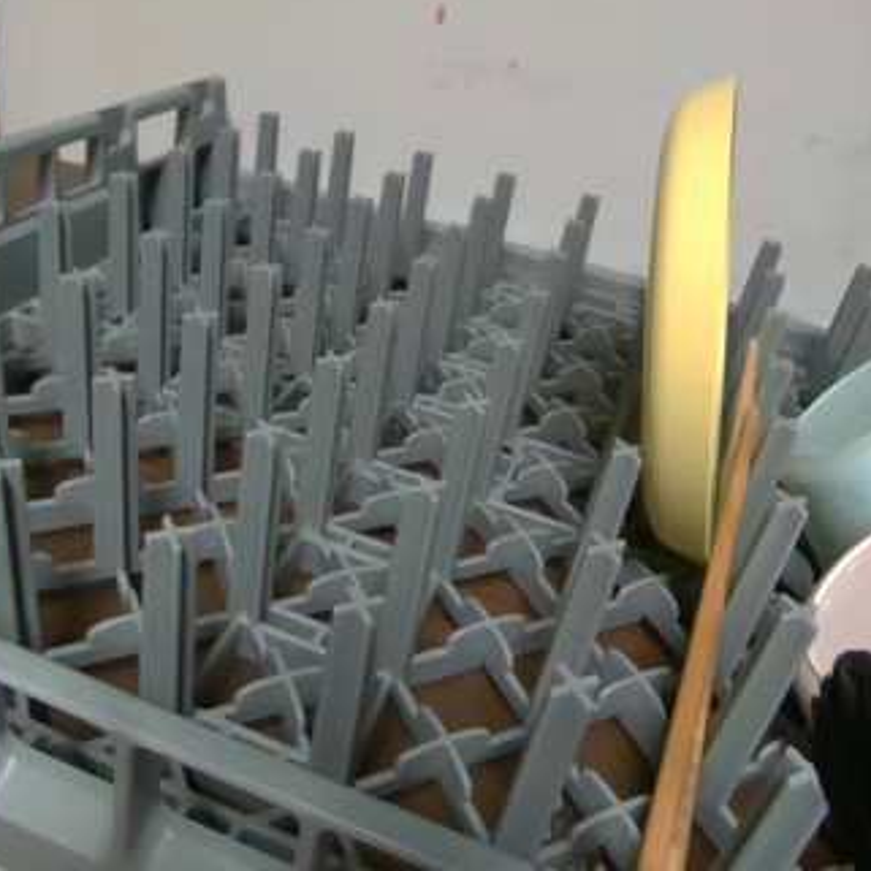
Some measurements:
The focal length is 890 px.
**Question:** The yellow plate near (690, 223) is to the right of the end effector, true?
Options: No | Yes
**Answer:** Yes

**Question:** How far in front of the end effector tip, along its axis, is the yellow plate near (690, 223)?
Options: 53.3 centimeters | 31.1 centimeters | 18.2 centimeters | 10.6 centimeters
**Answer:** 18.2 centimeters

